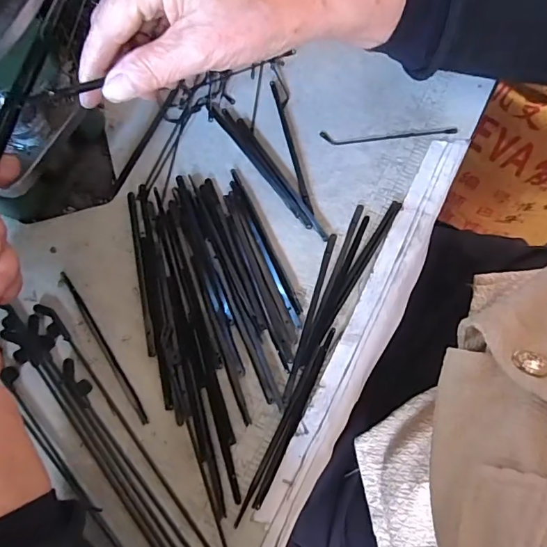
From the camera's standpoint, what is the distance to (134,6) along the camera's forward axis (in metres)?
0.220

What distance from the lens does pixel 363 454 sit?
1.163 feet

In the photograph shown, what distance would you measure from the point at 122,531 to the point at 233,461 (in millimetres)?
64

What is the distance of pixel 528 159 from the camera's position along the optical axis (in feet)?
1.961

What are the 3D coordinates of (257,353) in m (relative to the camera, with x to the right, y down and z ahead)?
(-0.009, 0.044, 0.255)

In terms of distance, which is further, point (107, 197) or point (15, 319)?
point (107, 197)

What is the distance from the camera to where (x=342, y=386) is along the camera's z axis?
0.807 feet

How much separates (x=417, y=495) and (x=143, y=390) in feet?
0.641

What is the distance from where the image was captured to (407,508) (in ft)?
1.028

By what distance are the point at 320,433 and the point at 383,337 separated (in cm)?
6.3

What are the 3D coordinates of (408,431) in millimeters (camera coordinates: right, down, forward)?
(96, 112, 330)

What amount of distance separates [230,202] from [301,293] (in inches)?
2.79

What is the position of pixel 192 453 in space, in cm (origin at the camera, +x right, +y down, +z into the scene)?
(-4.2, 9.3, 24.1)

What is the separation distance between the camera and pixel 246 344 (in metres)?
0.256

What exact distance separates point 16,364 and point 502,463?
0.253 m

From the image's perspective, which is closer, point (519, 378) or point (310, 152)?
point (519, 378)

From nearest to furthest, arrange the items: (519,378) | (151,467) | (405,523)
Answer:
(519,378) < (151,467) < (405,523)

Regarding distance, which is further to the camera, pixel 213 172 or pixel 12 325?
pixel 213 172

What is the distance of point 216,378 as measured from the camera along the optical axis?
0.821ft

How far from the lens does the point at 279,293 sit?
26.6 centimetres

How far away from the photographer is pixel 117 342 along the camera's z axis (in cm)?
26.0

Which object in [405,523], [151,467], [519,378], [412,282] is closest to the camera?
[519,378]

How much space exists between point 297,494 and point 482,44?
26.6 cm
